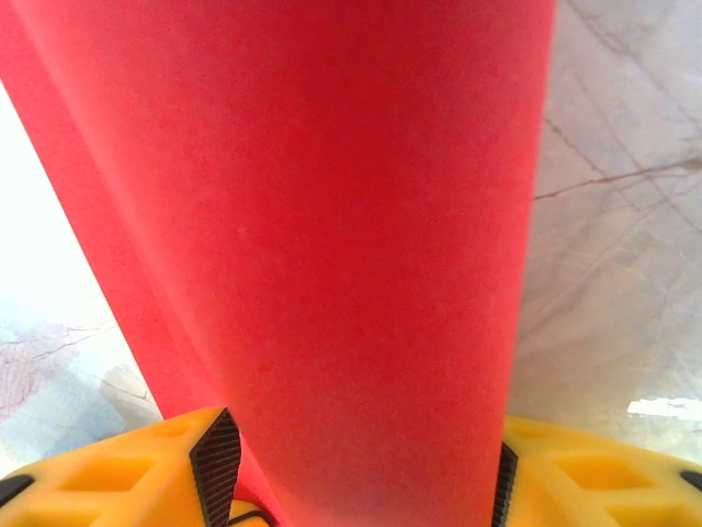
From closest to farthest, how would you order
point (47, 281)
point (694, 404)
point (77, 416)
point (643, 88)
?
point (643, 88)
point (694, 404)
point (47, 281)
point (77, 416)

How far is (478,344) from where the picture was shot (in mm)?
69

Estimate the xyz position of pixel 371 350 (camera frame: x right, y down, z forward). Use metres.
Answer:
(0.004, 0.013, 0.068)

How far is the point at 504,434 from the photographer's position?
7.4cm

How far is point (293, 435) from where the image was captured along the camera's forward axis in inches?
3.14

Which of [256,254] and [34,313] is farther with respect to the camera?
[34,313]

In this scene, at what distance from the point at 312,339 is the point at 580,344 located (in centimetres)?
4.5

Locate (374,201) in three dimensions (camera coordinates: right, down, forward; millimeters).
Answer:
(4, -9, 59)

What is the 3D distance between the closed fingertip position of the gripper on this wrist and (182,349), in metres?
0.045

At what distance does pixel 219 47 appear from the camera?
0.053 m

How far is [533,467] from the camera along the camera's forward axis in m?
0.064

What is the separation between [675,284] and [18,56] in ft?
0.360

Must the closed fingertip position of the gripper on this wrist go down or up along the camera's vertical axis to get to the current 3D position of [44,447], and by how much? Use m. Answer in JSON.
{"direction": "down", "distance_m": 0.033}

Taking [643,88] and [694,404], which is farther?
[694,404]

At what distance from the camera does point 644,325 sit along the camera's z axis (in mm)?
66

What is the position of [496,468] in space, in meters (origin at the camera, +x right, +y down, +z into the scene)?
(0.026, 0.035, 0.074)

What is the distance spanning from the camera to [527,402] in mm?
81

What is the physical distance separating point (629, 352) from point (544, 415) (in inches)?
0.81

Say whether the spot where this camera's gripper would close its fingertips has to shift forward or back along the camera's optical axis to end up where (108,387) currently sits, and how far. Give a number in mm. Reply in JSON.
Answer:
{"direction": "forward", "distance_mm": 30}

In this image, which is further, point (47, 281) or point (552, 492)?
point (47, 281)

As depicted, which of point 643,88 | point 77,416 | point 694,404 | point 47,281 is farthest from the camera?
point 77,416

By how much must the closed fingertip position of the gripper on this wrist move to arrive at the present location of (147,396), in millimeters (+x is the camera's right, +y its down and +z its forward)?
(-57, 2, 27)

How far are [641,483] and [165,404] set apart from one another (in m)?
0.108

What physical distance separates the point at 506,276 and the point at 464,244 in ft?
0.033

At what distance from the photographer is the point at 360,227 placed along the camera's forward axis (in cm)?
6.0

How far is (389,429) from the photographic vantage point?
7.4cm

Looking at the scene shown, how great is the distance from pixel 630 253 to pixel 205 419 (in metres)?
0.077
